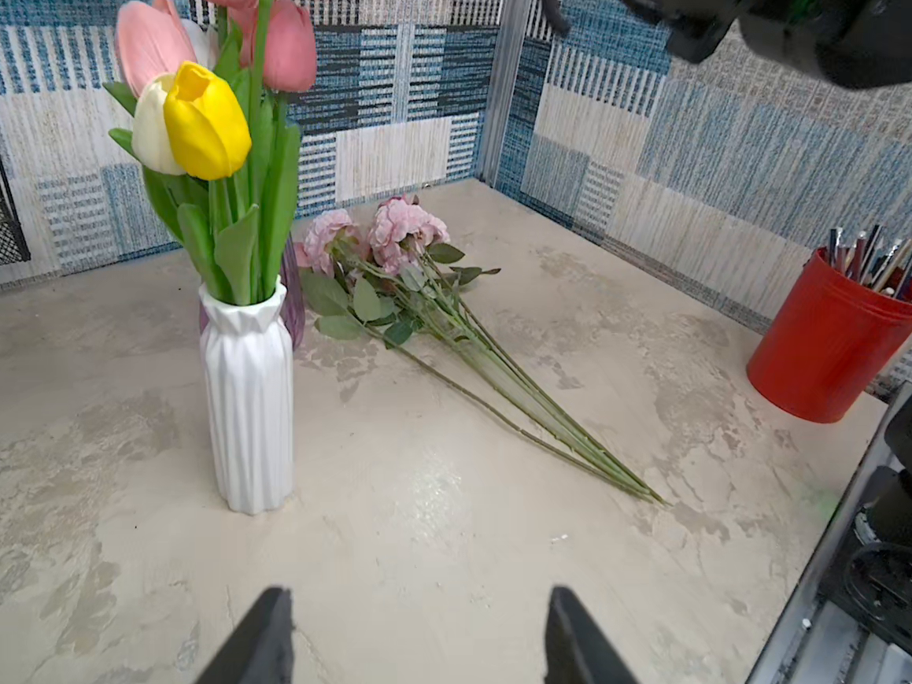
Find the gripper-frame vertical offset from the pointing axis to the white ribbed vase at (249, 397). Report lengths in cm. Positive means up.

-11.4

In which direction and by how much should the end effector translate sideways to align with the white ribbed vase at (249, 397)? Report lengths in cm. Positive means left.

11.4

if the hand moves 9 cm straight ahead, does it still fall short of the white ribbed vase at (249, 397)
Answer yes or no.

yes

